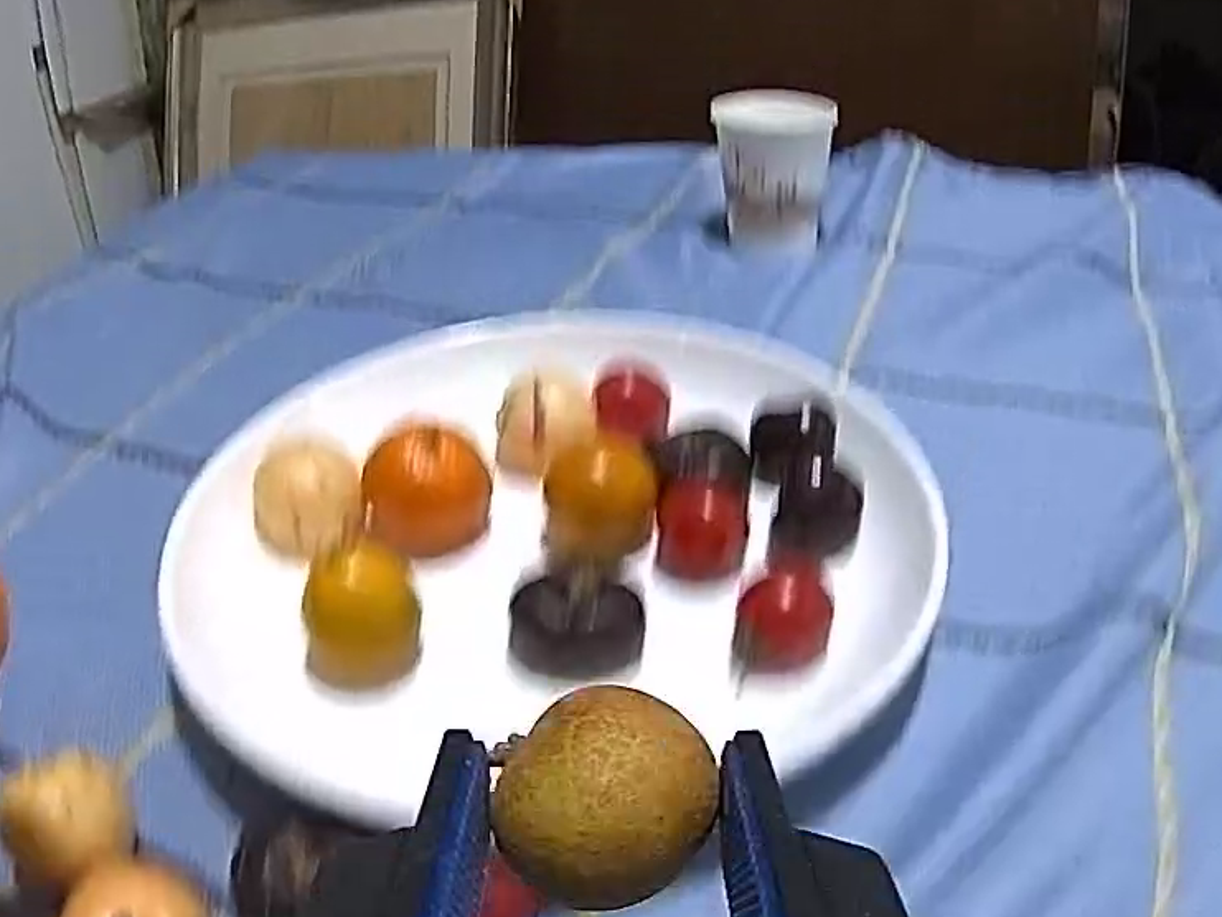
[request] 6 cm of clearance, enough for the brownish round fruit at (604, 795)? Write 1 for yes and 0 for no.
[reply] 1
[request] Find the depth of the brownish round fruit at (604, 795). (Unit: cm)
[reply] 11.6
